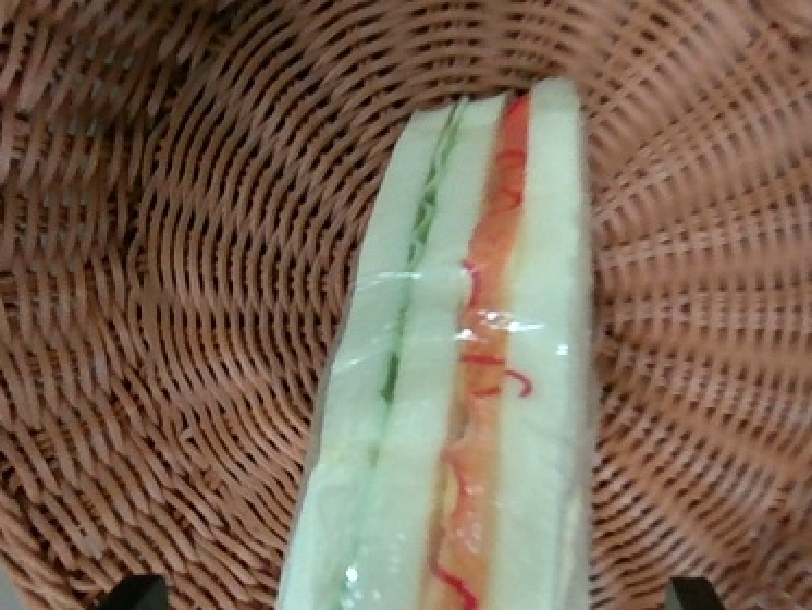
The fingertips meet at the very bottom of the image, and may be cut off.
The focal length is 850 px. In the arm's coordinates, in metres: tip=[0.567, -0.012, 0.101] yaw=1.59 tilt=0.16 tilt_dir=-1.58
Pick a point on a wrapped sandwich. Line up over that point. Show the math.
Wrapped sandwich: pixel (449, 460)
Where the gripper would land: (424, 589)
Gap right in the image ≈ 0.007 m
Gap up in the image ≈ 0.028 m
Image right, in the arm's axes = (cos(yaw), sin(yaw)) = (cos(1.59), sin(1.59)) = (-0.019, 1.000)
Image up, in the arm's axes = (-sin(yaw), cos(yaw)) = (-1.000, -0.019)
Move = gap right × image right + gap up × image up = 0.007 × (-0.019, 1.000) + 0.028 × (-1.000, -0.019) = (-0.028, 0.006) m
Target = tip + move = (0.567, -0.012) + (-0.028, 0.006) = (0.539, -0.006) m
Distance to move = √((-0.028)² + 0.006²) = 0.029 m
Lined up already (within 0.02 m)? 0.029 ≥ 0.02, so no
